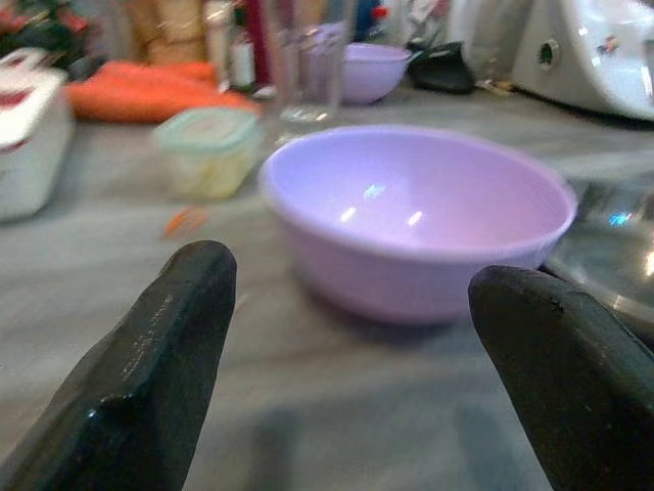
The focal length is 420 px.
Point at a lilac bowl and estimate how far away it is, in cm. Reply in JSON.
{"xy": [393, 214], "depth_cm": 24.6}
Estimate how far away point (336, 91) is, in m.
0.390
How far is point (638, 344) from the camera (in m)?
0.065
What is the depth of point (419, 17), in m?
0.647
